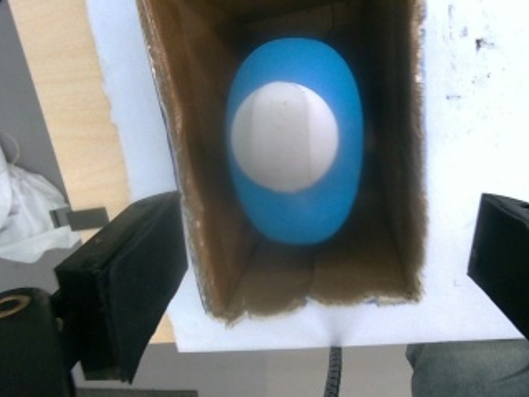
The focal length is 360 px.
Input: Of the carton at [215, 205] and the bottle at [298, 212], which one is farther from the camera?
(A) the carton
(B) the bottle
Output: (A) the carton
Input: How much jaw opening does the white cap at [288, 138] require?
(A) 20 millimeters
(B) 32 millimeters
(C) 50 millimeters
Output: (B) 32 millimeters
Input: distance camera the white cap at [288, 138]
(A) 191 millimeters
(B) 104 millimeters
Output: (B) 104 millimeters
